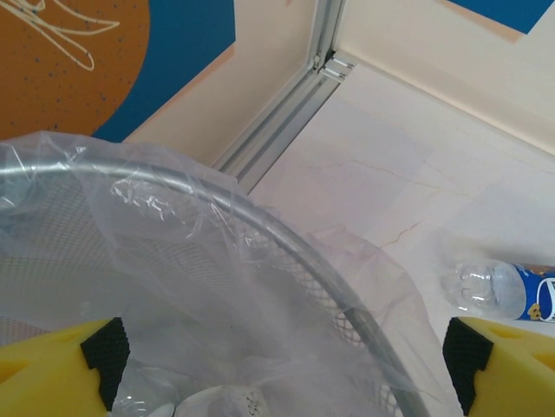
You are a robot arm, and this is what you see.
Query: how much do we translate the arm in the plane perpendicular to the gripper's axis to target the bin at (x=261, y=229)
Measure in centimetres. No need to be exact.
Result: Left by 1 cm, up by 1 cm.
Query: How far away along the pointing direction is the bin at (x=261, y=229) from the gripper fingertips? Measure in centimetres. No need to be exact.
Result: 4 cm.
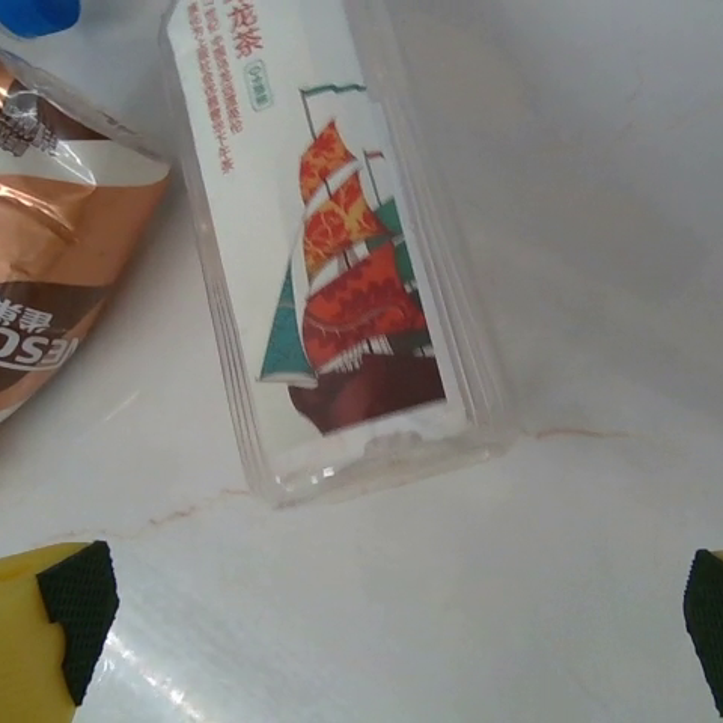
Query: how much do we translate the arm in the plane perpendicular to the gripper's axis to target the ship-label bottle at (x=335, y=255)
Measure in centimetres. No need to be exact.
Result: Left by 1 cm, up by 4 cm.
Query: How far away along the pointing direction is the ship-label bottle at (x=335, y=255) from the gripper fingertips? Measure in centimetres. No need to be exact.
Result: 5 cm.
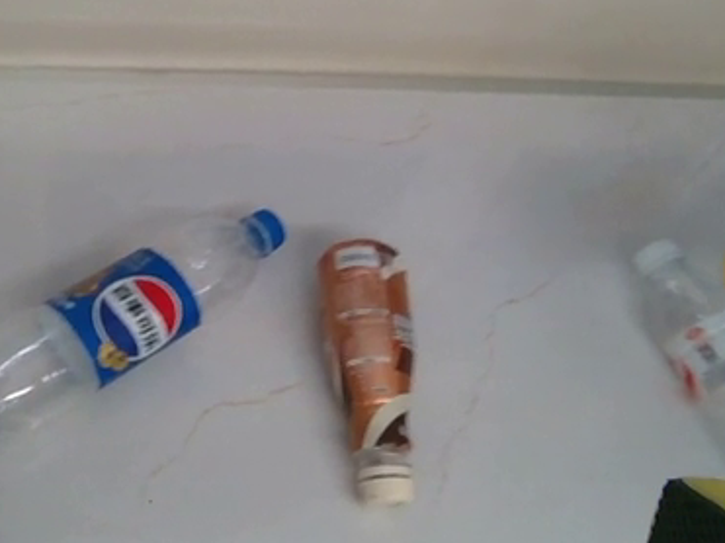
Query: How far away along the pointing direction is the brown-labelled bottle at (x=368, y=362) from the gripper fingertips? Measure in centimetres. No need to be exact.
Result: 32 cm.
